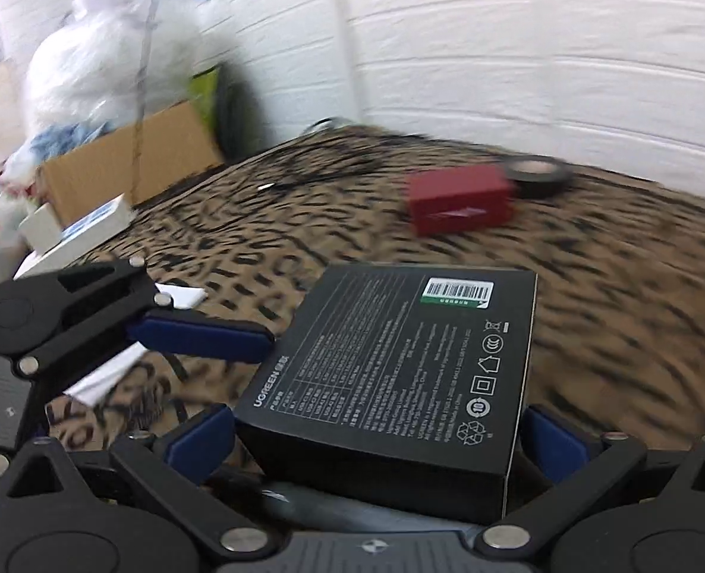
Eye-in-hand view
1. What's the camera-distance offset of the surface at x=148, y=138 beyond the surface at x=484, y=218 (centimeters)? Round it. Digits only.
37
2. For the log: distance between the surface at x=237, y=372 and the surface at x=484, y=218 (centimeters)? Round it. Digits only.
20
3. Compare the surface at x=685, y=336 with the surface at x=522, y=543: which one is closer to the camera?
surface at x=522, y=543
